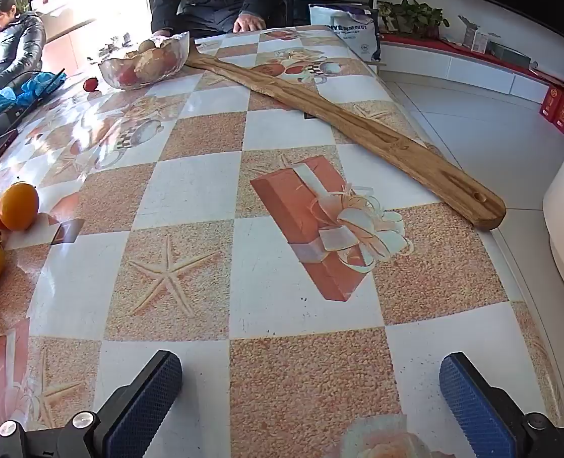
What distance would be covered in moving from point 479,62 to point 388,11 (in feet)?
2.16

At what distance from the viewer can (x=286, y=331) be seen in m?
0.12

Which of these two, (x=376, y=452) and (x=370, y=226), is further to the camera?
(x=370, y=226)

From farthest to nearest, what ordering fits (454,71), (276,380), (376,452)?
(454,71), (276,380), (376,452)

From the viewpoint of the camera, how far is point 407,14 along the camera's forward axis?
4.974 feet

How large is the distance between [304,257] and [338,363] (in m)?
0.05

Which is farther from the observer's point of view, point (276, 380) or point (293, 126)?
point (293, 126)

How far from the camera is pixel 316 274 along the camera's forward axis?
0.14 metres

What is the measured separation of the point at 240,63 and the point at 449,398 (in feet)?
1.29

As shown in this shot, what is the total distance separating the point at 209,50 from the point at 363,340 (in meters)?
0.48

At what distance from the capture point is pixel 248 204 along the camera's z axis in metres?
0.17

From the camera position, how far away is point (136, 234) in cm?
16.0

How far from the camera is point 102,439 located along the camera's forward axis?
0.06 meters

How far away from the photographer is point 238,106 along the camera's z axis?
25.8 centimetres

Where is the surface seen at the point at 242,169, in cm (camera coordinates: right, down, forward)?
(-2.5, -3.8, 19.2)

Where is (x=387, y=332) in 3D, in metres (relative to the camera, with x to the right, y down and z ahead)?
(0.042, 0.041, 0.113)

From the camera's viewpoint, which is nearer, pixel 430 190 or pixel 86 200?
pixel 430 190

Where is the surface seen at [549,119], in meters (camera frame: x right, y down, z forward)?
(1.949, -0.912, 1.585)

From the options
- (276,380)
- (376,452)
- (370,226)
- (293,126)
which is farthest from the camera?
(293,126)

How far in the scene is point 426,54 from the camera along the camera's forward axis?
1.52m

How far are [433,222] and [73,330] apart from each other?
19.1cm

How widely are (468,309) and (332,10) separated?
1619 mm

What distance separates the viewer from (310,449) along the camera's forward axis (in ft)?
0.28
